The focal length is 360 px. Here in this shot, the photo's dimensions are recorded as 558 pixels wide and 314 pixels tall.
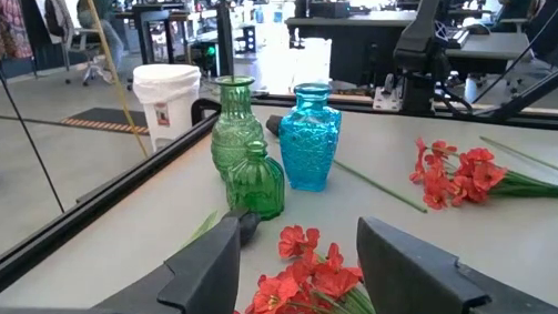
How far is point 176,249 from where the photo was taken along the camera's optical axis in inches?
13.91

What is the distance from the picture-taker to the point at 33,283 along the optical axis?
1.007ft

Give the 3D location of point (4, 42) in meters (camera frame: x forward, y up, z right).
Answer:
(4.079, 1.323, -3.173)

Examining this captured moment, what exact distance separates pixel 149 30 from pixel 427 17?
342.5 cm

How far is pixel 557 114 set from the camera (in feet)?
2.35

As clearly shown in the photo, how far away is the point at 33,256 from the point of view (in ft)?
1.12

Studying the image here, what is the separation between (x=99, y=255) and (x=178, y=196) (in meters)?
0.12

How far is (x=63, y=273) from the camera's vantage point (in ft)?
1.05

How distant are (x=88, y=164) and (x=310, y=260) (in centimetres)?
264.6

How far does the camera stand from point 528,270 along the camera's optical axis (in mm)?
331

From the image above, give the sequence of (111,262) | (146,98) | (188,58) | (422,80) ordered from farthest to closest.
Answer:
(188,58)
(146,98)
(422,80)
(111,262)

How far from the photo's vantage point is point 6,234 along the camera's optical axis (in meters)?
1.82

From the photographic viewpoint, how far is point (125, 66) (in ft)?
14.45

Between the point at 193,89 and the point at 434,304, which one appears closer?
the point at 434,304

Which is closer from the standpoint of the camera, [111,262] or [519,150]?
[111,262]

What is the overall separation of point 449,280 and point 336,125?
14.88 inches

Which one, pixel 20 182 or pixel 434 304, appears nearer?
pixel 434 304

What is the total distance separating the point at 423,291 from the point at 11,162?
3.25 meters

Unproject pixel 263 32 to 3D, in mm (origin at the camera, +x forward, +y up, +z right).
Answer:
(4294, 1452, -189)

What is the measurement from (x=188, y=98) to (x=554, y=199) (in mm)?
1962

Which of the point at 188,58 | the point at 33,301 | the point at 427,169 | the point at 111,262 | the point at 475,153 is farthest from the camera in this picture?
the point at 188,58

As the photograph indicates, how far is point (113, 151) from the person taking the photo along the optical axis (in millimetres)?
2738

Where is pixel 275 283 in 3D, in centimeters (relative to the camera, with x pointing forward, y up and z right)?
(27.3, -9.8, -0.3)
